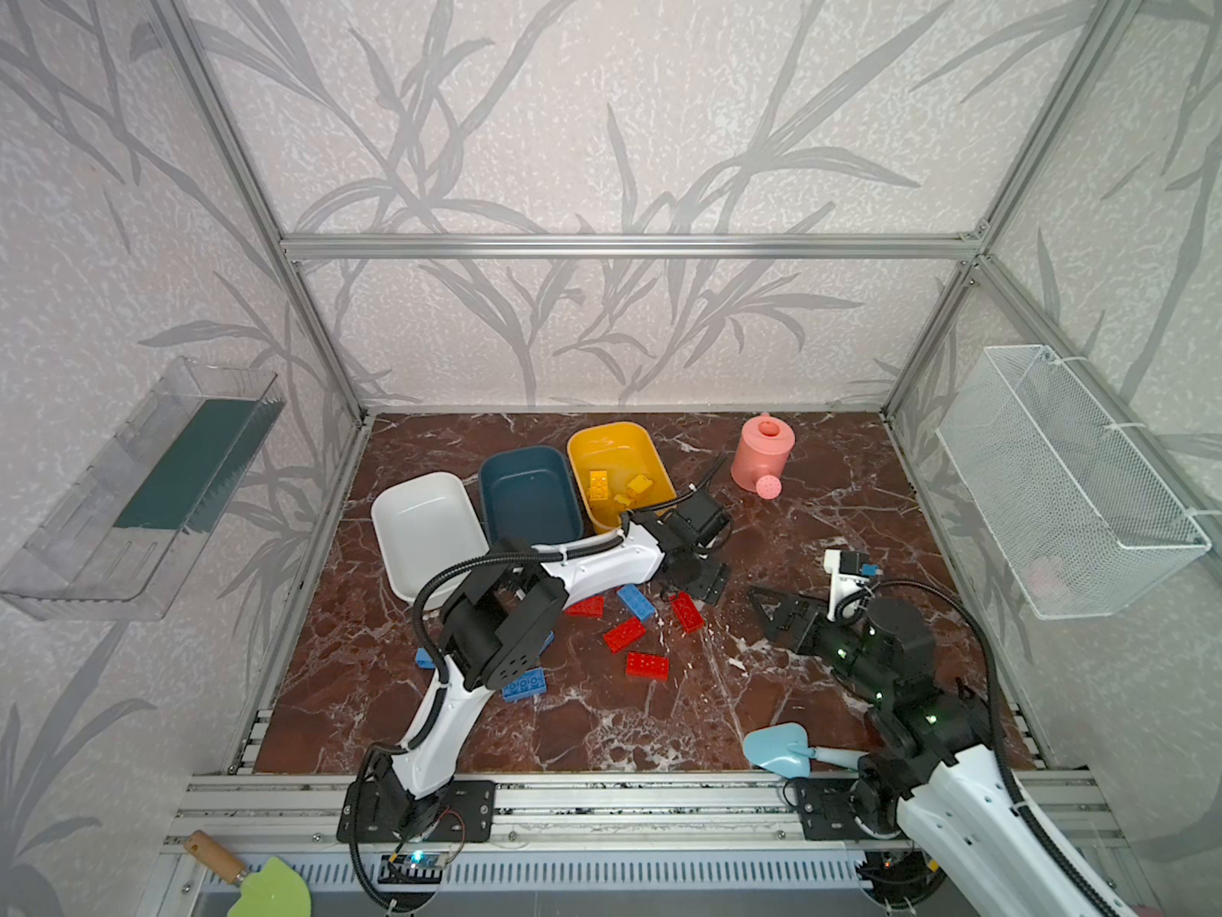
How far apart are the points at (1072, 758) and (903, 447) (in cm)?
61.6
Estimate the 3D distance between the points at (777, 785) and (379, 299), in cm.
104.4
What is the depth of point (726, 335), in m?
1.138
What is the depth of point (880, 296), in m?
1.067
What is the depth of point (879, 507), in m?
1.070
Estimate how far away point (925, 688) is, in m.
0.617
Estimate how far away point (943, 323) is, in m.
1.066
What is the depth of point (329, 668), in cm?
87.9
